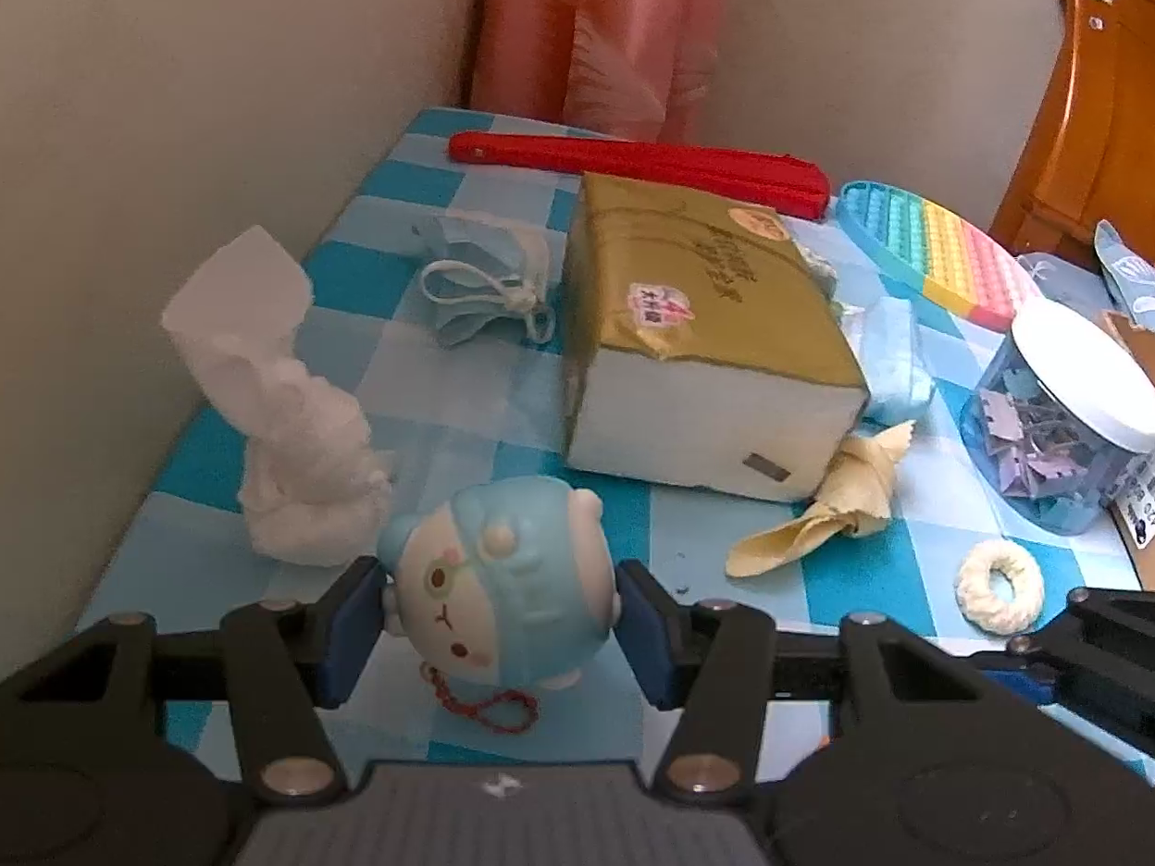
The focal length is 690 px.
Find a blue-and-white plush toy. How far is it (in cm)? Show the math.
Position in the image: (505, 579)
Edge pixels: (487, 484), (512, 686)
Size in the image = √((512 − 487)² + (686 − 484)²) = 204 px
Real size ≈ 4.0 cm
Distance = focal length × real size / size in the image = 690 × 4.0 / 204 = 13.5 cm
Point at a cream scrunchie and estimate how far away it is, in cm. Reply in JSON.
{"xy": [999, 617], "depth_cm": 19.6}
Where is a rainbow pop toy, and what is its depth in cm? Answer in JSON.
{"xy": [912, 237], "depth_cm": 45.4}
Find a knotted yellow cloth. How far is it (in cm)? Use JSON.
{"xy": [850, 504], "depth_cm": 21.1}
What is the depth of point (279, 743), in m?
0.065
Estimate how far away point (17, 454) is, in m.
0.139
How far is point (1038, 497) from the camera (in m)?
0.247
